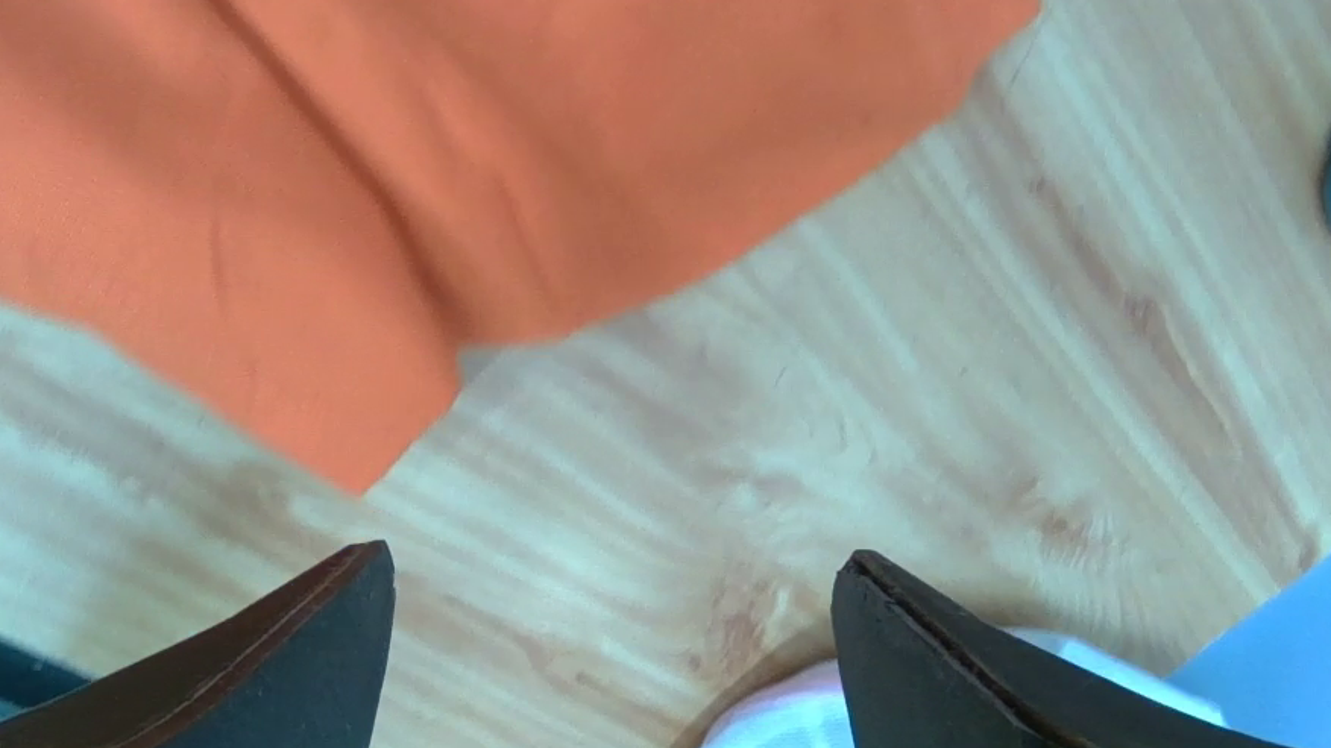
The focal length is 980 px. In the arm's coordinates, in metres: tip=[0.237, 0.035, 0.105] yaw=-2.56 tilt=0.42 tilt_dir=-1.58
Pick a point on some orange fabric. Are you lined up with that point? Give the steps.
Orange fabric: pixel (317, 143)
Where the gripper would land: (524, 342)
Gap right in the image ≈ -0.038 m
Gap up in the image ≈ 0.046 m
Image right, in the arm's axes = (cos(yaw), sin(yaw)) = (cos(-2.56), sin(-2.56)) = (-0.836, -0.549)
Image up, in the arm's axes = (-sin(yaw), cos(yaw)) = (0.549, -0.836)
Move = gap right · image right + gap up · image up = -0.038 · (-0.836, -0.549) + 0.046 · (0.549, -0.836) = (0.057, -0.018) m
Goal = tip + move = (0.237, 0.035) + (0.057, -0.018) = (0.294, 0.017) m
Distance to move = √(0.057² + (-0.018)²) = 0.060 m
Lined up (within 0.02 m)? 0.060 ≥ 0.02, so no
